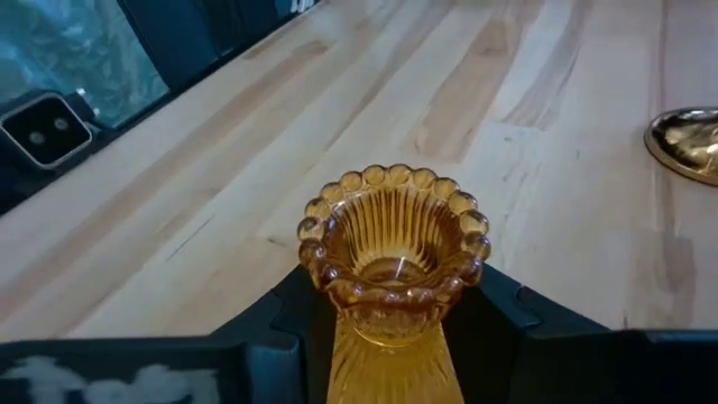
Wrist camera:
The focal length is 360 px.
The depth of pixel (91, 301) is 18.7 cm.
Between pixel (523, 80) and pixel (514, 347), the one closer to the camera is pixel (514, 347).
The depth of pixel (272, 89) is 32.4 cm.
